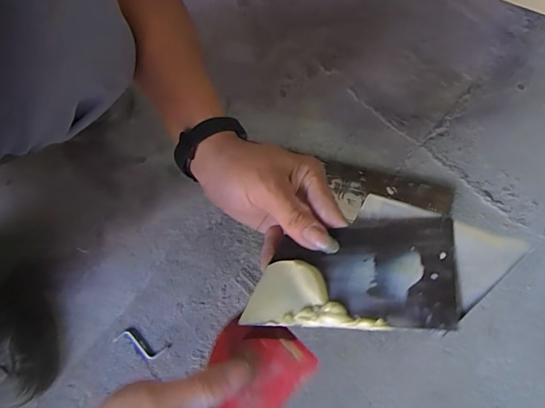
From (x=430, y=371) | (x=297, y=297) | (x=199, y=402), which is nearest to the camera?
(x=199, y=402)

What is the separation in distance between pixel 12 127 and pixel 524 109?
0.710 meters

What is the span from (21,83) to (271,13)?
1.780 ft

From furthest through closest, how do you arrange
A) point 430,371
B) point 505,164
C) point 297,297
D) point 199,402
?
point 505,164 → point 430,371 → point 297,297 → point 199,402

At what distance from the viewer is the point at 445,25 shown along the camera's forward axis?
2.373 feet

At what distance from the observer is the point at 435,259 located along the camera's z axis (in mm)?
253

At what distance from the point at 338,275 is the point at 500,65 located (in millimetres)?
612

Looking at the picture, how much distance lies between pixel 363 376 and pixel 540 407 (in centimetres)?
22.4

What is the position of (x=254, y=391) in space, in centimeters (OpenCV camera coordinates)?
(-1.1, 11.5, 24.8)

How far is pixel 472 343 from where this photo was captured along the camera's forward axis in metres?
0.539

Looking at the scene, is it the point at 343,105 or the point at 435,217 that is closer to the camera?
the point at 435,217

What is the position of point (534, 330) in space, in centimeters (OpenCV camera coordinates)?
(35.1, 17.0, 54.4)

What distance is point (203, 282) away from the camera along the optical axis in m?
0.589

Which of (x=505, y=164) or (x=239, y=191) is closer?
(x=239, y=191)

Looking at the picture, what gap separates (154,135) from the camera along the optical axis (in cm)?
65.9

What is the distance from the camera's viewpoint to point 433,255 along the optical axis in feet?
0.836

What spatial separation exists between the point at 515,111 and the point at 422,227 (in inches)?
20.37

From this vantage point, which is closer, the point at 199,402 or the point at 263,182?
the point at 199,402

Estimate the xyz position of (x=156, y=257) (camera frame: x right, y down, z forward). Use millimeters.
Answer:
(-173, 80, 604)

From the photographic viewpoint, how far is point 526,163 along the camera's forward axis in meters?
0.627

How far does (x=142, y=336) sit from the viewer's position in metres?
0.569

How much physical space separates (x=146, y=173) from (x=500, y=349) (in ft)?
1.855

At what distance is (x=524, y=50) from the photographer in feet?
2.285
